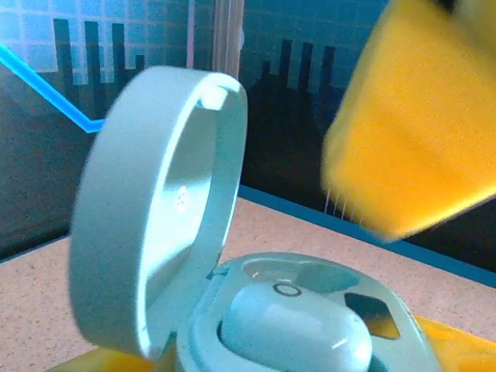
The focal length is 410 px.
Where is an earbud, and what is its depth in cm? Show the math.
Location: (279, 325)
Edge pixels: (231, 303), (369, 365)
Apparent size = √((369 - 231)² + (365 - 303)²) = 151 px
True size ≈ 2.1 cm
Distance = focal length · true size / apparent size = 410 · 2.1 / 151 = 5.7 cm
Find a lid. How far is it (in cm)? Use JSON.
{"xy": [154, 197], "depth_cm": 4.1}
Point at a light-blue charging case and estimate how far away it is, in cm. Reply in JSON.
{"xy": [138, 229], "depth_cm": 4.2}
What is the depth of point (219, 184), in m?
0.09
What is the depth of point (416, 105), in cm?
7.4
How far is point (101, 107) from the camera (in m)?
0.60
